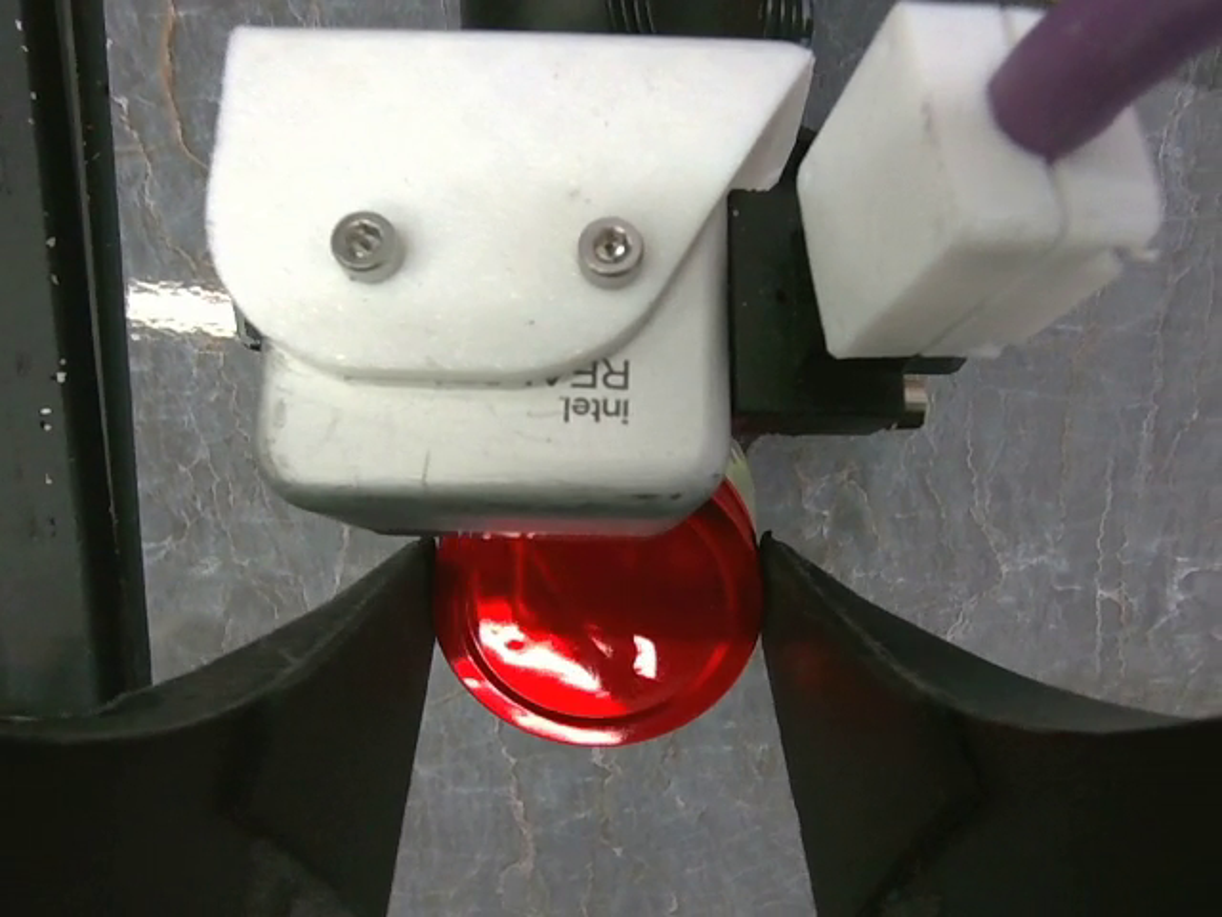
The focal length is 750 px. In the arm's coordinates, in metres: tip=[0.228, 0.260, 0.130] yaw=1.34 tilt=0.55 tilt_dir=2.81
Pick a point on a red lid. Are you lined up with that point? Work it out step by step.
Red lid: pixel (596, 640)
Where the gripper would land: (598, 564)
Error right in the picture ≈ -0.001 m
Error up in the picture ≈ -0.009 m
Picture right, in the arm's axes = (cos(yaw), sin(yaw)) = (cos(1.34), sin(1.34)) = (0.229, 0.973)
Picture up, in the arm's axes = (-sin(yaw), cos(yaw)) = (-0.973, 0.229)
Move = error right · picture right + error up · picture up = -0.001 · (0.229, 0.973) + (-0.009) · (-0.973, 0.229) = (0.009, -0.003) m
New position = tip + move = (0.228, 0.260) + (0.009, -0.003) = (0.237, 0.257) m
Length of the move = √(0.009² + (-0.003)²) = 0.009 m
Lined up (within 0.02 m)? 0.009 < 0.02, so yes
